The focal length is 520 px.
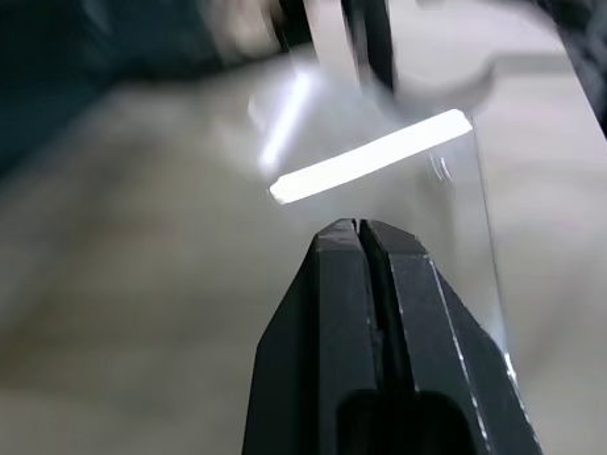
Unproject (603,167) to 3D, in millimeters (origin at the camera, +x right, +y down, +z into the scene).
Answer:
(212, -42, 356)

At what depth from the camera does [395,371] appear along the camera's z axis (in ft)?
0.201

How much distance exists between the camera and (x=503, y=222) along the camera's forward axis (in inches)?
10.57

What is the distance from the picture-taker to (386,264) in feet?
0.242

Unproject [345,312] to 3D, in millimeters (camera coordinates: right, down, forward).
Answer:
(5, 11, 67)

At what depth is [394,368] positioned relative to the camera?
0.202ft

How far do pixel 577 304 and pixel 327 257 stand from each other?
0.657 feet

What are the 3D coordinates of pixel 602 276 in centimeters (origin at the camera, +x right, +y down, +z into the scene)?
(14.8, 2.5, 25.2)

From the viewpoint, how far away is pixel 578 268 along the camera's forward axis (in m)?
0.253

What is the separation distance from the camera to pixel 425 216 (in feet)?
0.843

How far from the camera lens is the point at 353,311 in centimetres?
6.7

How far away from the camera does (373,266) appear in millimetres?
76

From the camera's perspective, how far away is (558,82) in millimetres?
468
